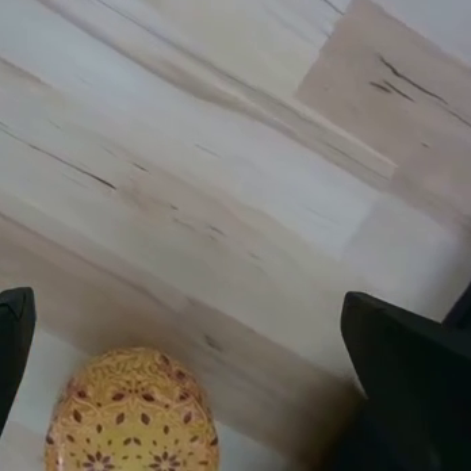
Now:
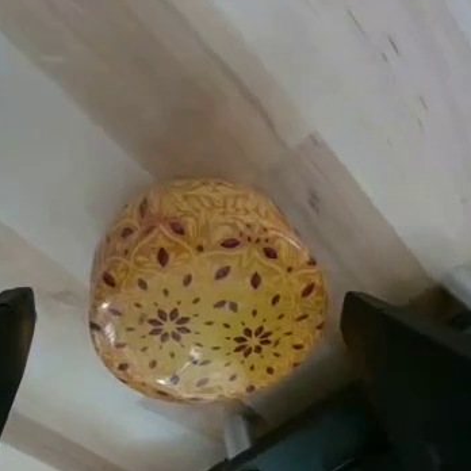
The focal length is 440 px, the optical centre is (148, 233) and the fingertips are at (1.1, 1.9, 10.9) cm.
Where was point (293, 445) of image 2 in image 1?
out of view
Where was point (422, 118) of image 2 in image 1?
[261, 266]
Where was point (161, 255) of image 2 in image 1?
[76, 414]
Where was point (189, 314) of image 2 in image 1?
[108, 453]
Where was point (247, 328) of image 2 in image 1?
[156, 455]
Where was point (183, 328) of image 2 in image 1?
[108, 465]
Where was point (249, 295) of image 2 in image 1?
[146, 432]
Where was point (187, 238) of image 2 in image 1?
[89, 399]
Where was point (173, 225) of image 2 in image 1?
[80, 392]
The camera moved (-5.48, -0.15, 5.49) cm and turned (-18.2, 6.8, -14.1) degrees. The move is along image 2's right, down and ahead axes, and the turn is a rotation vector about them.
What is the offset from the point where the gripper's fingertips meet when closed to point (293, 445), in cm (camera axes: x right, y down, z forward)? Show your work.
Match in image 1: out of view, so can't triangulate
Depth ~ 16.4 cm
Right of the camera = (x - centre x) * depth / focal length = (293 - 148) * 16.4 / 440 = 5.4 cm
Down from the camera = (y - centre y) * depth / focal length = (445 - 233) * 16.4 / 440 = 7.9 cm
Offset = (right, down, depth) - fingertips = (5.4, 7.9, 16.4) - (1.1, 1.9, 10.9) = (4.3, 6.0, 5.5) cm
Between the fingers? no
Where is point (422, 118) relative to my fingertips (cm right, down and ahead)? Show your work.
Match in image 1: (261, 266)
Lens distortion: small
With the camera's turn undone = (261, 266) rotated by (18.2, -6.8, 14.1) degrees = (214, 147)
Disparity in x = 214 - 422 = -208 px
Pixels from centre = 214 - 148 = 66 px
Depth = (focal length * move right - pixels from centre * move ahead) / disparity = (440 * (-5.48) - 66 * 5.49) / (-208) = (-2411.2 - 362.34) / (-208) = -2773.54 / (-208) = 13.3 cm
Right of the camera = (x - centre x) * depth / focal length = (422 - 148) * 13.3 / 440 = 8.3 cm
Down from the camera = (y - centre y) * depth / focal length = (118 - 233) * 13.3 / 440 = -3.5 cm
Offset = (right, down, depth) - fingertips = (8.3, -3.5, 13.3) - (1.1, 1.9, 10.9) = (7.2, -5.4, 2.4) cm
Between the fingers? no
